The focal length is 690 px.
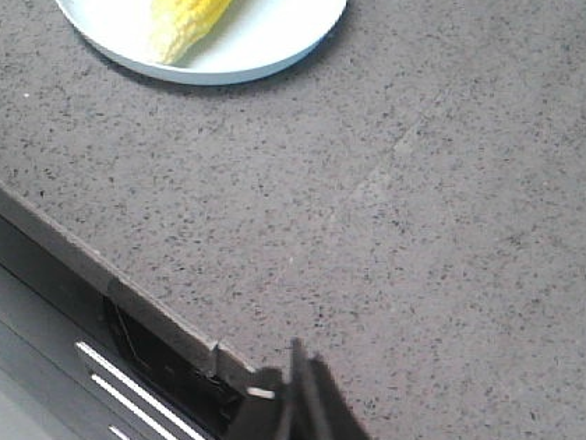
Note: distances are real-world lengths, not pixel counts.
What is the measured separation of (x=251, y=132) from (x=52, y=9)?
0.15 m

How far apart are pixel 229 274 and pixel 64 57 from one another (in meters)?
0.17

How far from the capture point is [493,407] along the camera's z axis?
0.32 m

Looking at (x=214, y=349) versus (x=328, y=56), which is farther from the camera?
(x=328, y=56)

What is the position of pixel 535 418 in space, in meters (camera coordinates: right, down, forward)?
(0.110, 0.090, 0.314)

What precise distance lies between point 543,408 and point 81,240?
0.23 metres

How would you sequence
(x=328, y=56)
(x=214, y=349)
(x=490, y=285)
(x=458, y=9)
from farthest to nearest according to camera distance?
(x=458, y=9), (x=328, y=56), (x=490, y=285), (x=214, y=349)

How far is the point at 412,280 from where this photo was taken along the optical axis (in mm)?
346

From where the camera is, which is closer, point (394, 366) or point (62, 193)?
point (394, 366)

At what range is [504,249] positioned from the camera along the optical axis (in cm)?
36.2

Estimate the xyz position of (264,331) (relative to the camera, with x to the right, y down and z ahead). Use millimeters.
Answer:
(-13, 52, 321)

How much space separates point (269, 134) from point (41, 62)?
0.14 metres

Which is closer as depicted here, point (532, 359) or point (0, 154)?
point (532, 359)

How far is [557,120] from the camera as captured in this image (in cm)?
41.8

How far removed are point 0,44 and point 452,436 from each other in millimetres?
326

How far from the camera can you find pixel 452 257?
0.36 m

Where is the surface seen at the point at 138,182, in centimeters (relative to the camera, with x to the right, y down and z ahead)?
(-8.1, -2.0, 35.9)

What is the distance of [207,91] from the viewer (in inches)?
15.70

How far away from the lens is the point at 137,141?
1.226 feet

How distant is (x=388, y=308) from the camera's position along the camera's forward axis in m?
0.34

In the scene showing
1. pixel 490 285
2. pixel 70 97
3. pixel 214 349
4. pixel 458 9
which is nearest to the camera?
pixel 214 349

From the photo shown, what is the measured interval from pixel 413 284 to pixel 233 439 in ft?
0.87

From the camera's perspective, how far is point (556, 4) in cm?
47.8
